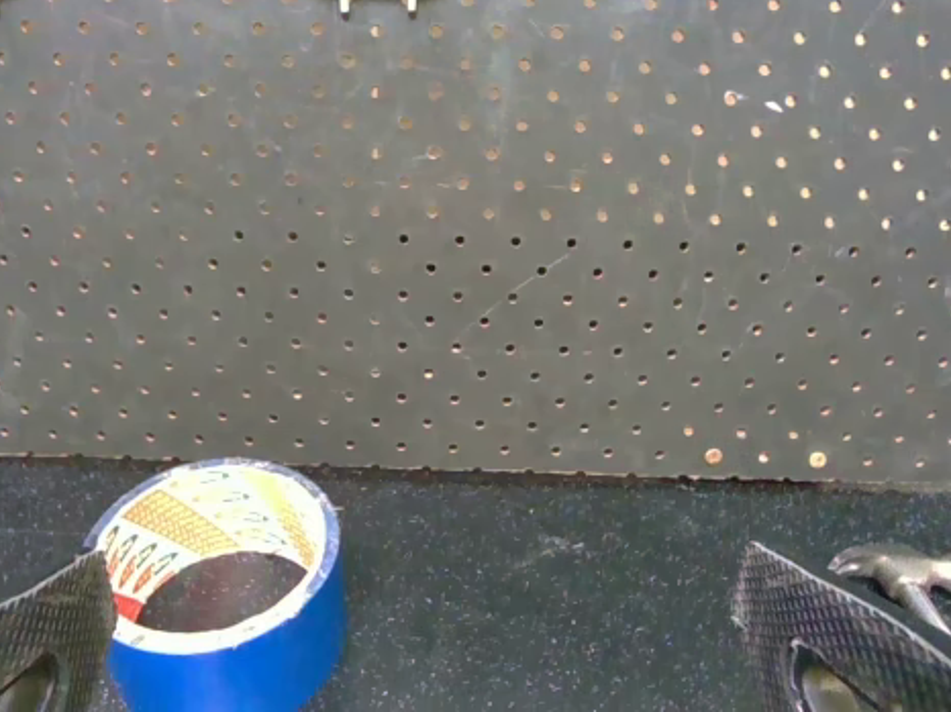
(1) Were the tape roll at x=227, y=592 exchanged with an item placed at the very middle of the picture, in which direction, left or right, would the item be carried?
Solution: left
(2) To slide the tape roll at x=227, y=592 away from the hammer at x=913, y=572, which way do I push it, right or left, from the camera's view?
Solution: left
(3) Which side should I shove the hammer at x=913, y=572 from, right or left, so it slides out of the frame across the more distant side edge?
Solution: right
